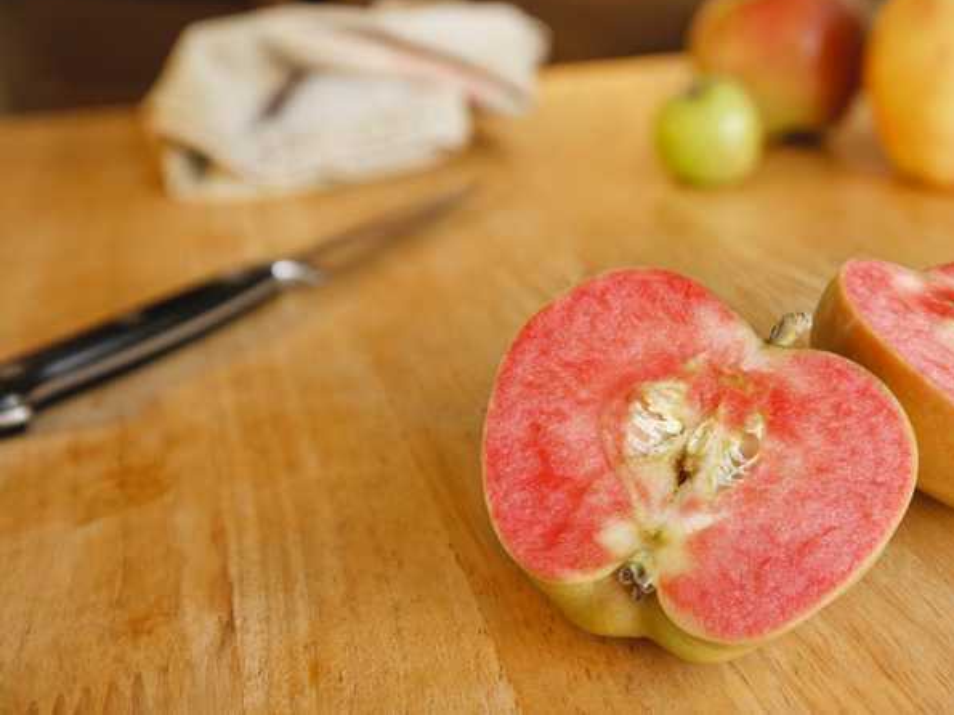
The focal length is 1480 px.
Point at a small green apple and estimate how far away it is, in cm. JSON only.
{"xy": [711, 133], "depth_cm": 42.7}
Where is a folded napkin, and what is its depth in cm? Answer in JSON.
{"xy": [334, 93], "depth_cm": 45.6}
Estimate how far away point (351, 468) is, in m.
0.310
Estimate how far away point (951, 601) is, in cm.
27.6
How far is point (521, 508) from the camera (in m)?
0.264
